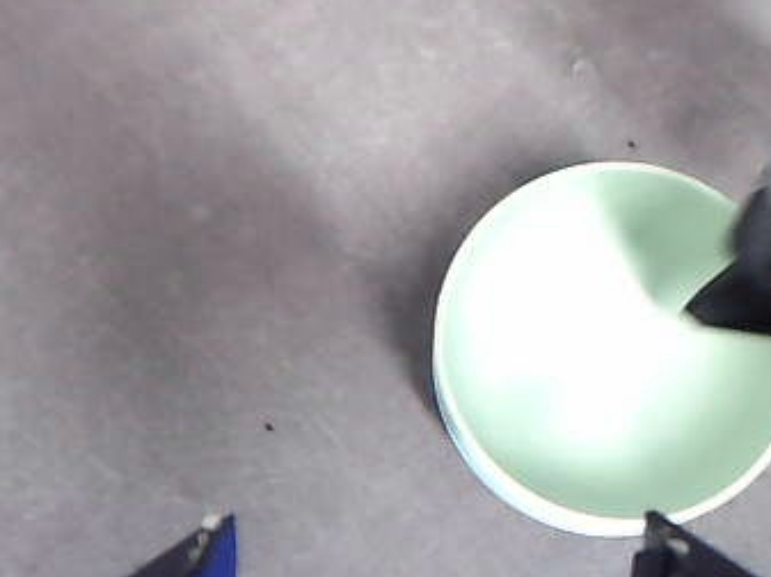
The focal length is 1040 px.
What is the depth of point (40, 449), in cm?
44.7
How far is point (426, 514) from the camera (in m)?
0.45
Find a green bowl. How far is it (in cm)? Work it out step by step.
Location: (600, 408)
Endpoints: (528, 187), (690, 518)
Size in pixels = sqrt((690 - 528)**2 + (518 - 187)**2) = 369 px
Actual size ~ 15.1 cm
Depth = focal length * actual size / size in pixels = 1040 * 15.1 / 369 = 42.6 cm
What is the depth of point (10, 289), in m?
0.47
